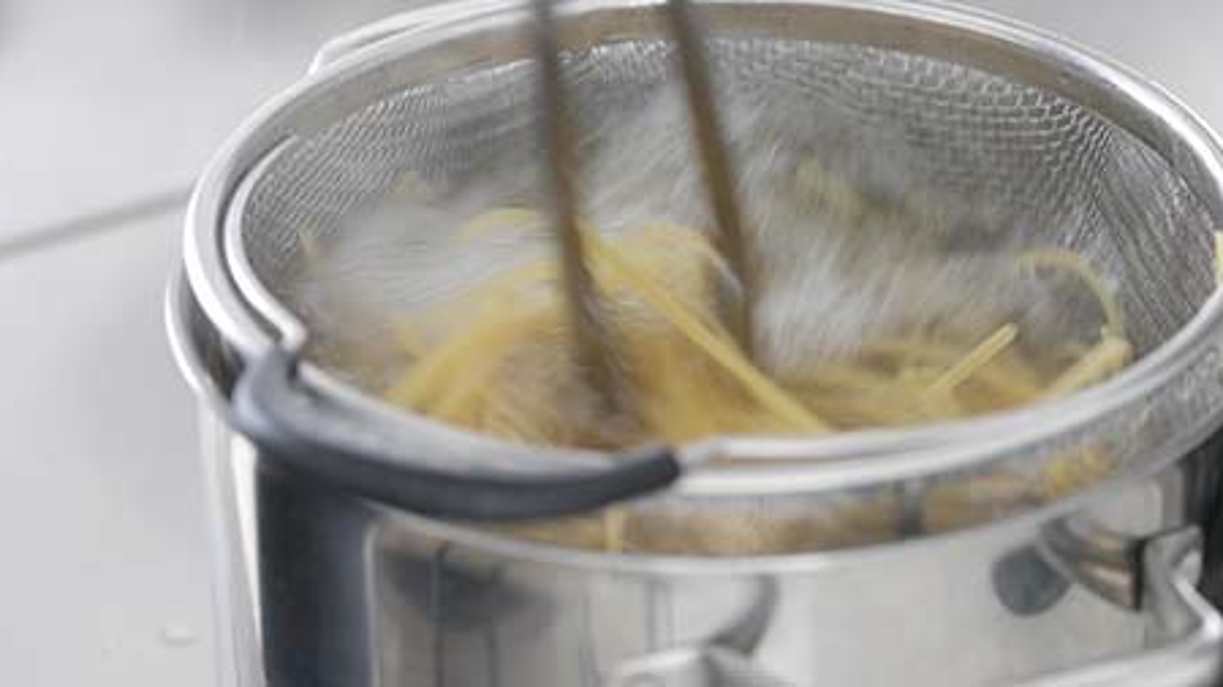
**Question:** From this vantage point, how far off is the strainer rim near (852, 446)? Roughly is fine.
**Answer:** approximately 76 cm

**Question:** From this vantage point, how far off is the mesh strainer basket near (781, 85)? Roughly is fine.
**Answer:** approximately 93 cm

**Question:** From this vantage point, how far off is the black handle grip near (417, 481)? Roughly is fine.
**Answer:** approximately 75 cm

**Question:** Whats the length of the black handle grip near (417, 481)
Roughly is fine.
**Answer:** approximately 8 cm

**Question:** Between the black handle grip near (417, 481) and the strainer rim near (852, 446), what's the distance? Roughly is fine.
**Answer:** approximately 9 cm

